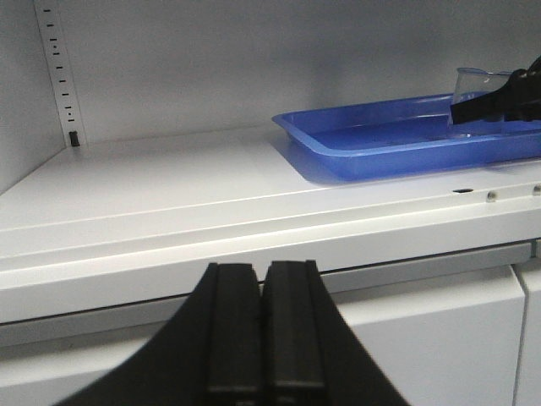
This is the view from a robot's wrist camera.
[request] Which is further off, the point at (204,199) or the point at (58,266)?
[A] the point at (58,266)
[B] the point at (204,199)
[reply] [B]
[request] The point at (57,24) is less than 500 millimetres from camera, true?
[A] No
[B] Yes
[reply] [A]
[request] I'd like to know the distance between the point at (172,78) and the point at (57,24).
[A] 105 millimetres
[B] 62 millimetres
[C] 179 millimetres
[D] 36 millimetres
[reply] [C]
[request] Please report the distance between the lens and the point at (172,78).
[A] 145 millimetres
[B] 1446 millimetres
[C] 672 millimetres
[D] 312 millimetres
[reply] [C]
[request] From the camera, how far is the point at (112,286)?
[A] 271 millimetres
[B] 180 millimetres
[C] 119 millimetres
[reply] [A]
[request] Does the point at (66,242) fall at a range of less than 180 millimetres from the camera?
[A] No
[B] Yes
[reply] [A]
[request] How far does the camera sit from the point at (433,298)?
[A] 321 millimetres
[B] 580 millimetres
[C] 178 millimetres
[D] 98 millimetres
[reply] [A]
